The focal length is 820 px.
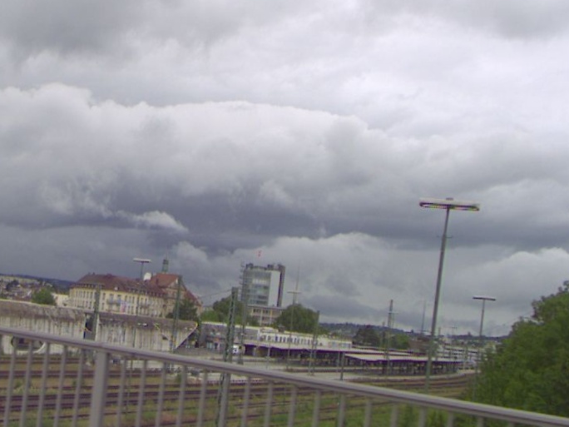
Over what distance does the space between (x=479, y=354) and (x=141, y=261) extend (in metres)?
26.4

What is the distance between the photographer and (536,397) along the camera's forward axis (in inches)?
2122

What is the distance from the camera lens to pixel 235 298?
5719 centimetres

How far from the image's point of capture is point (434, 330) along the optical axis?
81.3 ft

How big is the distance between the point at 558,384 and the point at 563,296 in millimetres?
33215

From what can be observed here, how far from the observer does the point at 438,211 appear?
2495 centimetres

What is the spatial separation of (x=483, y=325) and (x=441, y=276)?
42.1 meters

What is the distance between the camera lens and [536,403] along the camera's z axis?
52218mm

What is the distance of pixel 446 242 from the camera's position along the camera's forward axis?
2502 cm

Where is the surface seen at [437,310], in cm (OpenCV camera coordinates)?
(418, 272, 2483)

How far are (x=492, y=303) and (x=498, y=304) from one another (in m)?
0.49

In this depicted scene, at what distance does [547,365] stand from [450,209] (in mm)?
33937

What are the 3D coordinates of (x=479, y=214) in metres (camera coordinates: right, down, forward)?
(5.21, 0.11, 24.72)

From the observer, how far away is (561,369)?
5185 centimetres

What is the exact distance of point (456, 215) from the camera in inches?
996

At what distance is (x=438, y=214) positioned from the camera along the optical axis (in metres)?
25.4

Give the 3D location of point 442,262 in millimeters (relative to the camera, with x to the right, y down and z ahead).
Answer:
(4330, 1418, 24966)

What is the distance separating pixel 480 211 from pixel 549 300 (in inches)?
2364
